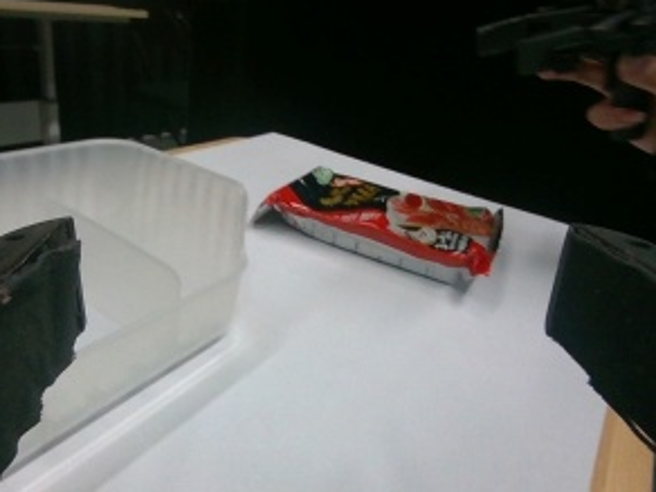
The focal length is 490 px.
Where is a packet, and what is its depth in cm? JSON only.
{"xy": [383, 223], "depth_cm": 42.3}
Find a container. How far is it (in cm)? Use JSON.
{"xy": [129, 259], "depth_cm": 27.4}
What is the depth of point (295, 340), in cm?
31.4
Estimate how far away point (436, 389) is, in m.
0.29
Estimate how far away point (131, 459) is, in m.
0.22
